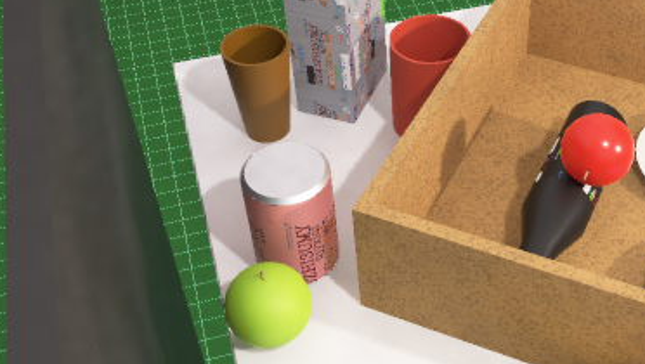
When the spot at (521, 283) and the spot at (248, 122) are compared by camera distance, the farther is the spot at (248, 122).
Between the spot at (463, 2) and the cup @ (262, 80), the one more in the foreground is the cup @ (262, 80).
A string stretched from the box @ (335, 21) to the spot at (479, 208) would measure 8.8 inches.
The box @ (335, 21) appears at a camera distance of 36.5 inches.
A string stretched from the spot at (463, 2) to the cup @ (262, 80) would measure 64.9 inches.
The photo places the spot at (630, 227) at a depth of 34.4 inches.
The camera is separated from the spot at (23, 56) by 21.9 inches.
